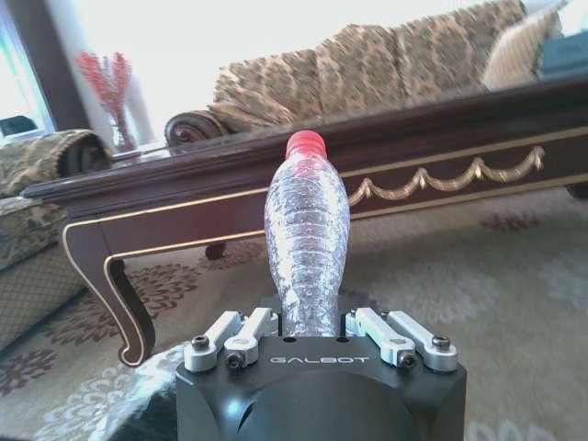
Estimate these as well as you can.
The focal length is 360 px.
Question: closest to cam between the surface at 572,209 and the surface at 75,344? Answer in a sentence.
Answer: Of the surface at 572,209 and the surface at 75,344, the shallower in depth is the surface at 75,344.

Question: I need to know: is the surface at 147,288 over 1.1 m from the camera? Write 1 for yes and 0 for no.
Answer: 1

Question: Let me know the depth of the surface at 120,140. Answer in a sentence.
Answer: The camera's distance to the surface at 120,140 comes out to 2.78 m.

